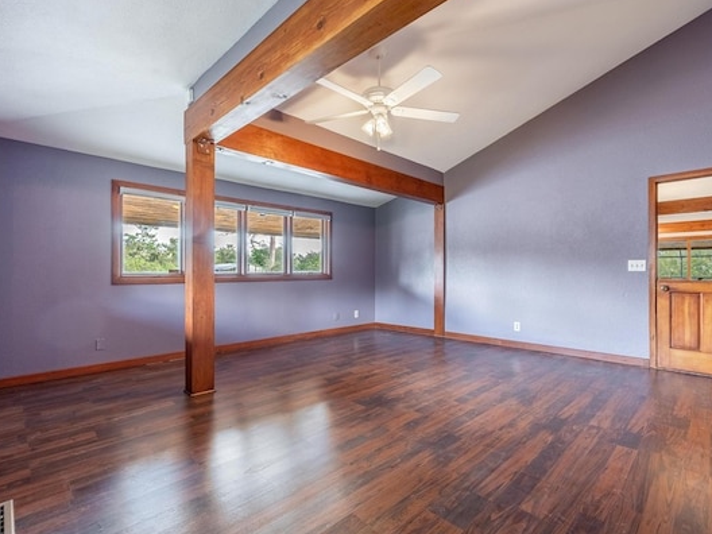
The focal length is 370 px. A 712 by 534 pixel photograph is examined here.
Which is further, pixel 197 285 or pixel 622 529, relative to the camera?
pixel 197 285

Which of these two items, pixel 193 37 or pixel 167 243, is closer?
pixel 193 37

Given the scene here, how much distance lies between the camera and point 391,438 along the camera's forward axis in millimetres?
2327

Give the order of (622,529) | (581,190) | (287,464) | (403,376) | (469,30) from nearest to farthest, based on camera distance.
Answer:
(622,529) → (287,464) → (469,30) → (403,376) → (581,190)

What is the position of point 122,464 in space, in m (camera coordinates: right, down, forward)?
(-1.30, 1.11, 2.08)

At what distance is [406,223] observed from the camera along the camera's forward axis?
6.65 metres

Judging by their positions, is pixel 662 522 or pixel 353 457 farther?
pixel 353 457

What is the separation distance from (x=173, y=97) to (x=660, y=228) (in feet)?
18.0

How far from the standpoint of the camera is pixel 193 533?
1.52 metres

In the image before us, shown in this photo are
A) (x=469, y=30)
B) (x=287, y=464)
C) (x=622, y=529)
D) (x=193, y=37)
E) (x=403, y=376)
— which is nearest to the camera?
(x=622, y=529)

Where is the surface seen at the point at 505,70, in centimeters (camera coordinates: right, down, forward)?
(156, -204, 378)

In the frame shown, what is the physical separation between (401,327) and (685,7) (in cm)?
540

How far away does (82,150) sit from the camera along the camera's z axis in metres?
3.94

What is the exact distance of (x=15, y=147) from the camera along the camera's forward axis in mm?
3631

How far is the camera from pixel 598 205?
433 centimetres

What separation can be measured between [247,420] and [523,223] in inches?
166

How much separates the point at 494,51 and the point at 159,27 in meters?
2.82

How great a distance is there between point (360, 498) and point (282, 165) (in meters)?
3.08

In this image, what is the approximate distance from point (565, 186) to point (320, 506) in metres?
4.59

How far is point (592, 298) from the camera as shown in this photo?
171 inches

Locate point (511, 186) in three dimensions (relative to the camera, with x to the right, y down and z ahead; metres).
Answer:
(2.20, -1.12, 5.07)

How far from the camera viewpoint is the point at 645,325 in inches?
157

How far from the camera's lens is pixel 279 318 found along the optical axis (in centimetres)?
566
